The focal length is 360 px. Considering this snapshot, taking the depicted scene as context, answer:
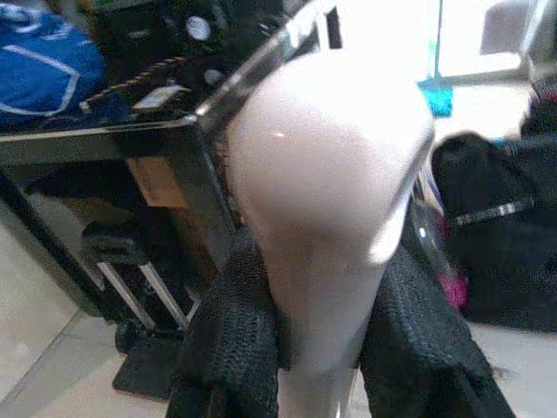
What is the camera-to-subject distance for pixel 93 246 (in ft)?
2.72

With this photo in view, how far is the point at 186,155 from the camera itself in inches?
24.13

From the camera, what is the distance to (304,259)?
0.06 meters

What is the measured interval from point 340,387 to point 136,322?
3.591ft

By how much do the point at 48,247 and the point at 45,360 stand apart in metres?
0.38

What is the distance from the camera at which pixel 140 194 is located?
92.6 cm

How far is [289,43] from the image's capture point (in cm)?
96.0

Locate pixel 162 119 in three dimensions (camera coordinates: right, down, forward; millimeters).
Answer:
(-197, -150, 589)

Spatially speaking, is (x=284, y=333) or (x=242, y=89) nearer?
(x=284, y=333)

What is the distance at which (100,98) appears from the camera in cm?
76.9

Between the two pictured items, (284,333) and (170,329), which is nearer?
(284,333)

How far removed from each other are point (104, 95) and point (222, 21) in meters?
0.32

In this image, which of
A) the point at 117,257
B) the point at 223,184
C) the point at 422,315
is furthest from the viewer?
the point at 117,257

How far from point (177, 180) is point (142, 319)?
517 mm

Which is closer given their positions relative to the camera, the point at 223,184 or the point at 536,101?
the point at 223,184

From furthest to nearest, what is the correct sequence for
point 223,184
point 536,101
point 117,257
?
1. point 536,101
2. point 117,257
3. point 223,184

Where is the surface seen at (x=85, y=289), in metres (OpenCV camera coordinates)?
(-0.638, 0.259, 1.159)

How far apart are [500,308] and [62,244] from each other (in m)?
1.24

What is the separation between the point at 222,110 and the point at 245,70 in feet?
0.47

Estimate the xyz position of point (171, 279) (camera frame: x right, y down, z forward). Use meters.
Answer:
(-0.321, 0.201, 1.038)

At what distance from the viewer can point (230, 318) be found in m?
0.06

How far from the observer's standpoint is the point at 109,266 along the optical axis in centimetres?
86.4

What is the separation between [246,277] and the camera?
6.8 cm
